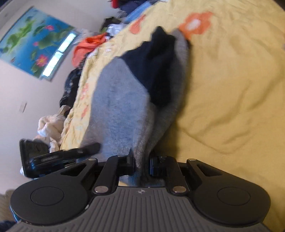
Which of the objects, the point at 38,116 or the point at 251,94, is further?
the point at 38,116

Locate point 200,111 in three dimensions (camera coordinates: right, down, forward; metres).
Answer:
(0.062, -0.008, 0.128)

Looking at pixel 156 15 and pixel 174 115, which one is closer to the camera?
pixel 174 115

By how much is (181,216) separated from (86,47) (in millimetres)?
1123

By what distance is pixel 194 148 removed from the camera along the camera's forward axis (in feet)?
0.384

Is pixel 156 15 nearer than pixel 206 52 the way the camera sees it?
No

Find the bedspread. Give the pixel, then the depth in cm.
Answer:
(231, 89), 10.7 cm

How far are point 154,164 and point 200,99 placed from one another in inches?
3.41

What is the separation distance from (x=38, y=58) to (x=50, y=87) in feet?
1.981

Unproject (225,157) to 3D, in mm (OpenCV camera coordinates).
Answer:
(71, 31, 92)

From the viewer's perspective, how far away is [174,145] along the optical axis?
13.4 centimetres

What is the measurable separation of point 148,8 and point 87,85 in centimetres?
48.2

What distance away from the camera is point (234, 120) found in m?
0.096

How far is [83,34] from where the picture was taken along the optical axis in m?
1.823

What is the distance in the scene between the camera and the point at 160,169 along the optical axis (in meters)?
0.086

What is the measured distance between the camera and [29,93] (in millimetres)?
1548

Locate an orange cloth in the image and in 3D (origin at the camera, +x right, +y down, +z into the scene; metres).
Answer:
(87,44), at (-0.409, -0.575, 0.849)

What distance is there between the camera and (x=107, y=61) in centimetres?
48.9

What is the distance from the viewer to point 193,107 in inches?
5.29
